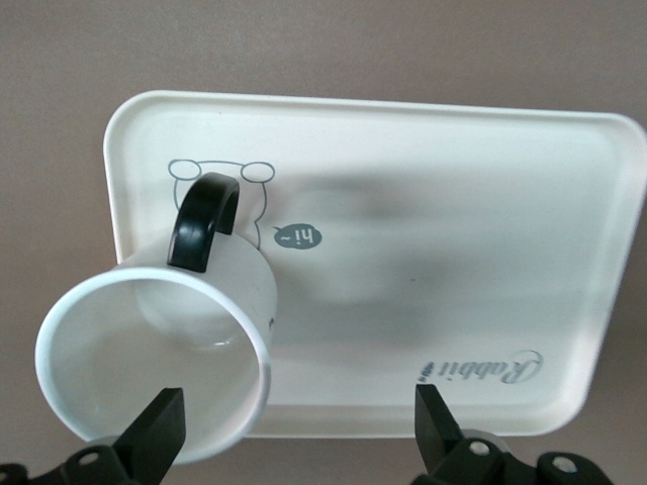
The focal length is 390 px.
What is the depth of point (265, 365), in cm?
16.4
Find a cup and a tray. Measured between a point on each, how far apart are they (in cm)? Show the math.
Cup: at (178, 317), depth ≈ 24.6 cm
Tray: at (446, 245), depth ≈ 24.0 cm
Difference across the image ≈ 17.3 cm
Depth difference = 24.6 − 24.0 = 0.6 cm
Straight-line distance = √(difference across the image² + depth difference²) = √(17.3² + 0.6²) = 17.3 cm
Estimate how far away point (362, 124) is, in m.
0.217
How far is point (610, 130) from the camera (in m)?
0.223
